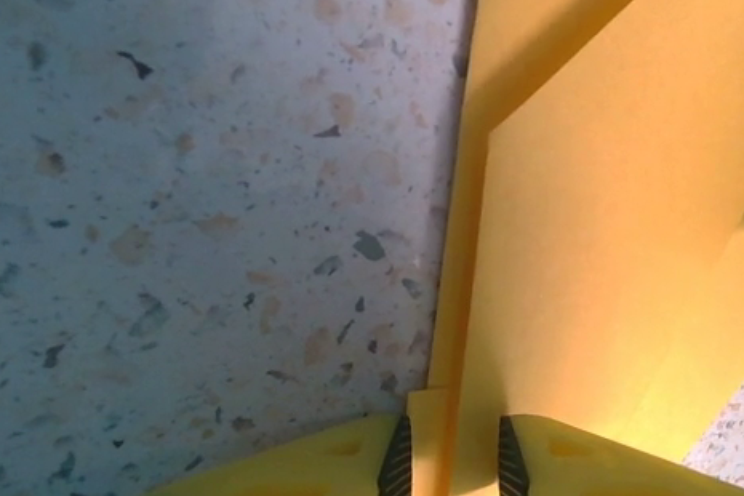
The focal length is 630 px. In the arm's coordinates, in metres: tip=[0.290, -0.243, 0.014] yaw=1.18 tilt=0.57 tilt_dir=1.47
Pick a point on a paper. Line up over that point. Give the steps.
Paper: at (640, 183)
Spot straight below the gripper: (447, 433)
Offset right in the picture ≈ 0.035 m
Offset up in the picture ≈ 0.035 m
Picture right, in the arm's axes = (cos(yaw), sin(yaw)) = (cos(1.18), sin(1.18)) = (0.381, 0.925)
Picture up, in the arm's axes = (-sin(yaw), cos(yaw)) = (-0.925, 0.381)
Move = offset right × picture right + offset up × picture up = 0.035 × (0.381, 0.925) + 0.035 × (-0.925, 0.381) = (-0.019, 0.046) m
Goal = tip + move = (0.290, -0.243) + (-0.019, 0.046) = (0.271, -0.197) m
Distance to move = √((-0.019)² + 0.046²) = 0.050 m
Lined up before the move (within 0.02 m)? 0.050 ≥ 0.02, so no
